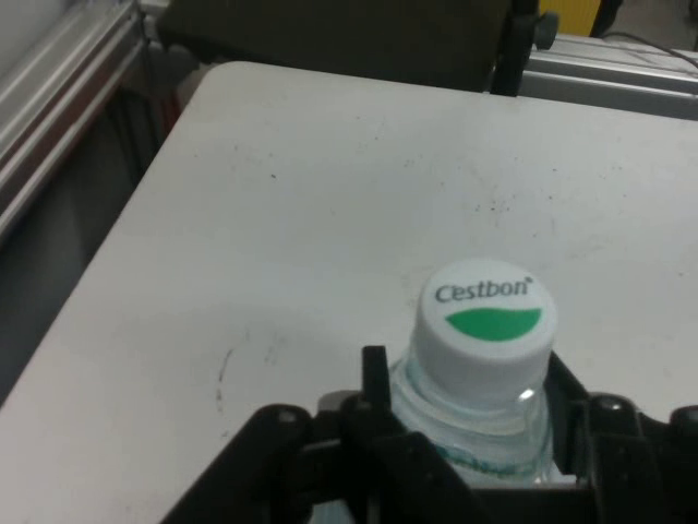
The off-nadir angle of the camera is 42°.
